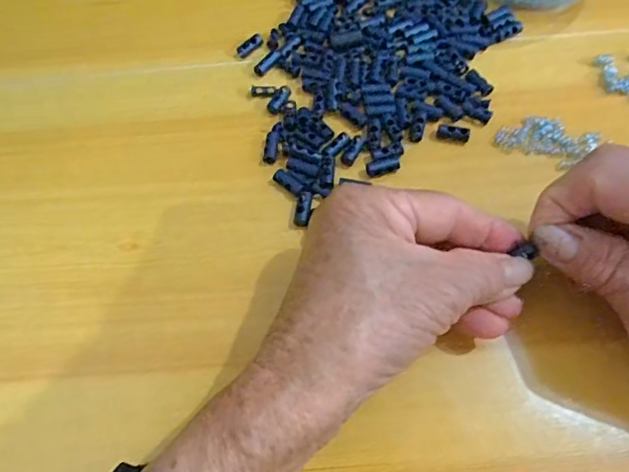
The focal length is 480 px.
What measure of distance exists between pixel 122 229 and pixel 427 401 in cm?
18.3

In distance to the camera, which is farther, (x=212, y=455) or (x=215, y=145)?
(x=215, y=145)

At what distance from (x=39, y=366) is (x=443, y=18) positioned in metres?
0.31

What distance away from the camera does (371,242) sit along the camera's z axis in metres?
0.18

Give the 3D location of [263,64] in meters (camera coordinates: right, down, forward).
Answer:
(-0.033, -0.110, 0.304)

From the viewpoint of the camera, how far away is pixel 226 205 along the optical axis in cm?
26.9

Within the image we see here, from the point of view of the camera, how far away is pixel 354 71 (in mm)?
300

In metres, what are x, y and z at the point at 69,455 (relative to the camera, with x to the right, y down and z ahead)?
(-0.111, 0.099, 0.212)

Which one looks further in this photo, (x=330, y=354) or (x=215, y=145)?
(x=215, y=145)

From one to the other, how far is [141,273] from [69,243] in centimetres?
4.6

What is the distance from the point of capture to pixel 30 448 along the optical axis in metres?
0.21

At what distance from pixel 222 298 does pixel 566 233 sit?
0.16 meters

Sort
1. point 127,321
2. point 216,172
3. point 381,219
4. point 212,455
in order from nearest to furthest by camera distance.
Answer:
1. point 212,455
2. point 381,219
3. point 127,321
4. point 216,172

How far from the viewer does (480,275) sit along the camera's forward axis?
0.19 m

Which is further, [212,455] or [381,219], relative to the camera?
[381,219]

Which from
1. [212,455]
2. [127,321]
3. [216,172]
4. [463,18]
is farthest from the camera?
[463,18]

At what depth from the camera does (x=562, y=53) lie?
31.6 centimetres

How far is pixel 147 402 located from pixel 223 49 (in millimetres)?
225

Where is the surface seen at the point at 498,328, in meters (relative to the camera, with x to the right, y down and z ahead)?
(0.081, 0.041, 0.214)

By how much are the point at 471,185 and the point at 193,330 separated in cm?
17.1

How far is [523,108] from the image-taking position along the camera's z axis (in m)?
0.30

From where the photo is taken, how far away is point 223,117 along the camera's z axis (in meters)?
0.29

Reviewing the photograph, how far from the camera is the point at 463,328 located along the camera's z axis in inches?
8.71
